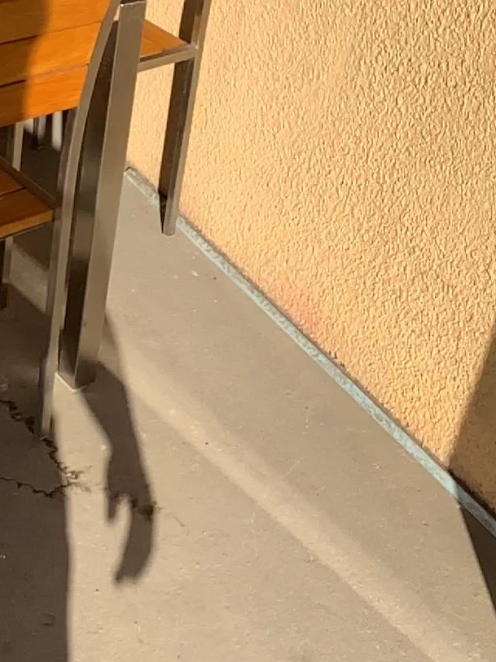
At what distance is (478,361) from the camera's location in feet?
7.19

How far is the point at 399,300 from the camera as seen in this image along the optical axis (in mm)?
2327

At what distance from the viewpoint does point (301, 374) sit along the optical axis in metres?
2.48

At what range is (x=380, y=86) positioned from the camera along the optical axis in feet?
7.26

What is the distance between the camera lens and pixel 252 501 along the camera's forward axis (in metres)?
2.18

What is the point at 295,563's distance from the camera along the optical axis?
2.08 meters

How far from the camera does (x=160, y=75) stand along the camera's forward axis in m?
2.81

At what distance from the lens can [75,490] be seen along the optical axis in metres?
2.12

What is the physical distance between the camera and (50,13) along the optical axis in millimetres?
1676
